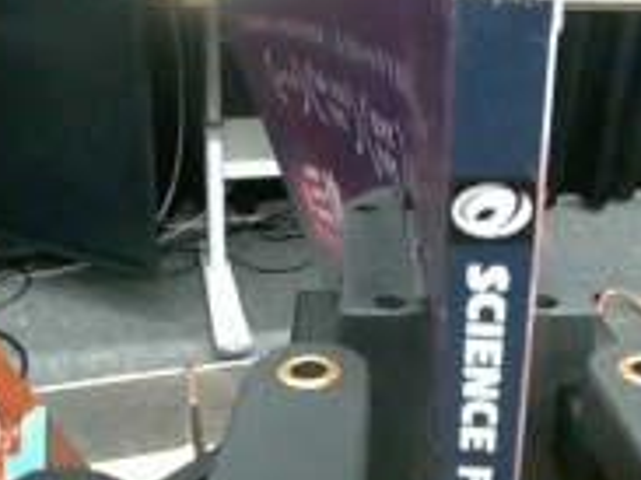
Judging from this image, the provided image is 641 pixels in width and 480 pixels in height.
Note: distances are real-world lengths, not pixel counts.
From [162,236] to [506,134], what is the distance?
77.47 inches

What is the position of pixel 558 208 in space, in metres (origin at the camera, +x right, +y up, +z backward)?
(0.750, 0.100, -2.346)

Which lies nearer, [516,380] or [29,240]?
[516,380]

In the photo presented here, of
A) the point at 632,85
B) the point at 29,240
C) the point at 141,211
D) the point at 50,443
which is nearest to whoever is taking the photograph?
the point at 50,443

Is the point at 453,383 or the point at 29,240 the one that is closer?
the point at 453,383

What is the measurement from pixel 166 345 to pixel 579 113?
1411 mm

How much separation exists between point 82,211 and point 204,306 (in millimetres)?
346

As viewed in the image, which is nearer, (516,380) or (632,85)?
(516,380)

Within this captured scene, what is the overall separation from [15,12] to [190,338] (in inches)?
29.34

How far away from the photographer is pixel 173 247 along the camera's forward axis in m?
2.00

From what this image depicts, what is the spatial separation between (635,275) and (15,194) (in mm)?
1542

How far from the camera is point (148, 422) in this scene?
262 millimetres

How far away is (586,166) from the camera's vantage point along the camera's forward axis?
7.672 feet

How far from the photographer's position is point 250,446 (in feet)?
0.21

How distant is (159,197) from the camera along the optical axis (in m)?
1.94

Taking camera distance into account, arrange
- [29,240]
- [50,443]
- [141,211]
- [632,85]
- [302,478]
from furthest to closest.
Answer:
1. [632,85]
2. [29,240]
3. [141,211]
4. [50,443]
5. [302,478]

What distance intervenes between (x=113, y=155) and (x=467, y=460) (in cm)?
152.5

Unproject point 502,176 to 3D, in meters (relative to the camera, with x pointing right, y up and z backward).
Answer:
(0.015, 0.005, -0.060)

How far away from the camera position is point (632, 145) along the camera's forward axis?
233.2 cm

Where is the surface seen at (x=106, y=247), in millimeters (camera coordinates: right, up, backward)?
(-456, -14, -1654)

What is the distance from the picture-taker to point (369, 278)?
0.294ft

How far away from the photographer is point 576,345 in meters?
0.08

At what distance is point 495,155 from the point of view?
0.06m
